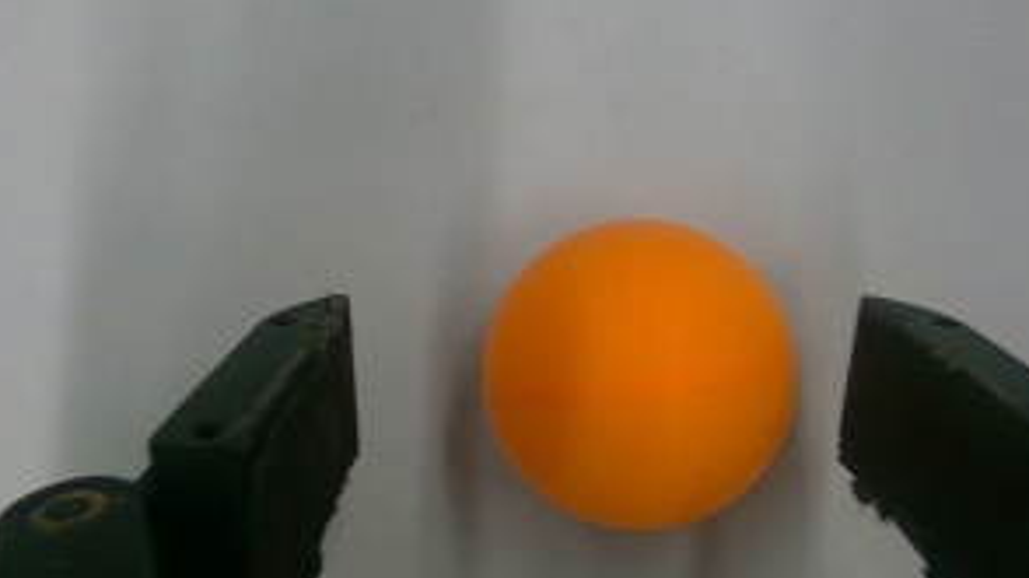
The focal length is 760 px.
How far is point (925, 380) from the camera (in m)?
0.079
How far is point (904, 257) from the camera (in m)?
0.119
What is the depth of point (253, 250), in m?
0.131
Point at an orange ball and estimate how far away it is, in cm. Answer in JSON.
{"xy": [642, 373], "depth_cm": 8.7}
